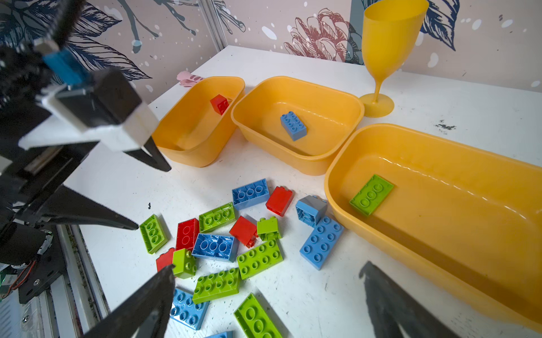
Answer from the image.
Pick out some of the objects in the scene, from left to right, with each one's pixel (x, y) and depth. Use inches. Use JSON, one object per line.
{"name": "green toy brick", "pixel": [153, 236], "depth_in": 13.3}
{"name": "blue toy brick", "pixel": [183, 310], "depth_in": 10.3}
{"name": "green toy brick", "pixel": [185, 267], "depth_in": 10.9}
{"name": "red toy brick", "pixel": [188, 231], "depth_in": 12.7}
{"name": "yellow plastic bin", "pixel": [191, 133], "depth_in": 19.7}
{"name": "red toy brick", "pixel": [220, 104], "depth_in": 19.4}
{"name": "green toy brick", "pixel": [223, 284], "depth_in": 10.3}
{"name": "blue toy brick", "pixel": [223, 248], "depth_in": 11.6}
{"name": "green toy brick", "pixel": [224, 215], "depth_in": 13.2}
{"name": "red toy brick", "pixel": [243, 229], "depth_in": 11.9}
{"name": "green toy brick", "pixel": [255, 322], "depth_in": 9.2}
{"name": "blue toy brick", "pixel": [257, 192], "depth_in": 13.0}
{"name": "green toy brick", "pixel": [261, 258], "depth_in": 10.9}
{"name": "red toy brick", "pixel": [281, 198], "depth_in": 12.6}
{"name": "blue toy brick", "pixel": [296, 129], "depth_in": 15.3}
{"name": "blue toy brick", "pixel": [310, 209], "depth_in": 10.3}
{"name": "blue toy brick", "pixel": [316, 248], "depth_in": 10.2}
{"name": "yellow plastic bin", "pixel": [329, 116], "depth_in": 16.0}
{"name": "green toy brick", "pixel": [375, 191], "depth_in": 11.4}
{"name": "yellow plastic bin", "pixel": [468, 220], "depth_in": 9.9}

